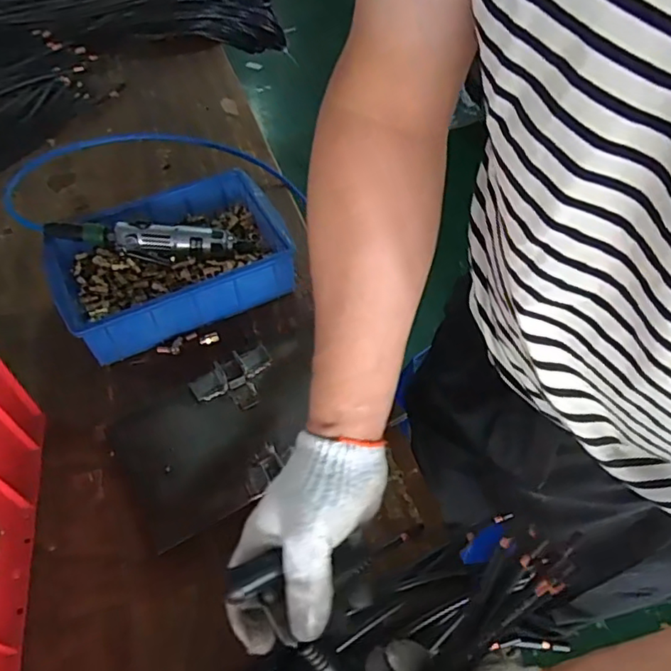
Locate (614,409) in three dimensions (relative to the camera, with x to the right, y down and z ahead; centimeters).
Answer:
(17.2, 4.5, 34.9)

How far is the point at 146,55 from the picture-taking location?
3.827ft

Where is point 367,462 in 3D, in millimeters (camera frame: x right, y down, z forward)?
(23, 89, 398)

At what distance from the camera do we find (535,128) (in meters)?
0.256

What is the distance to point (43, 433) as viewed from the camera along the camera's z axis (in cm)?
64.6

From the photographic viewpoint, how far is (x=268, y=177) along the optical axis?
931 mm

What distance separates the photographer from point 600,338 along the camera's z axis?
12.12 inches

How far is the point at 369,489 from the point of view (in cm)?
39.3

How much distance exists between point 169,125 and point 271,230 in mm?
437

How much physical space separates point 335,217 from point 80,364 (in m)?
0.498

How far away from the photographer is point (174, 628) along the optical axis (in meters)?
0.528

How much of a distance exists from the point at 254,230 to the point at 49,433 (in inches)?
14.77

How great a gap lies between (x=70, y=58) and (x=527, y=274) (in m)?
1.161

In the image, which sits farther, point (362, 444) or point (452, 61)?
point (362, 444)

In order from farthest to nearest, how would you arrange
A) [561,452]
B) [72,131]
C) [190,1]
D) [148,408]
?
[190,1]
[72,131]
[148,408]
[561,452]

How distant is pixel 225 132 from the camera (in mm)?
1045

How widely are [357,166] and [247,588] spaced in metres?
0.286

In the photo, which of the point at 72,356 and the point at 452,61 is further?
the point at 72,356

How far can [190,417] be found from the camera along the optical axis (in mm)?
651

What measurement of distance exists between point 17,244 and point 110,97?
0.397m

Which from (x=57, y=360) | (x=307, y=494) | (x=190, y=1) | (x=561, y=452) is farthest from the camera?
(x=190, y=1)

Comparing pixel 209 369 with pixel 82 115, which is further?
pixel 82 115

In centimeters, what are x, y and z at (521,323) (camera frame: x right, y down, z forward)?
(10.9, -0.7, 33.2)
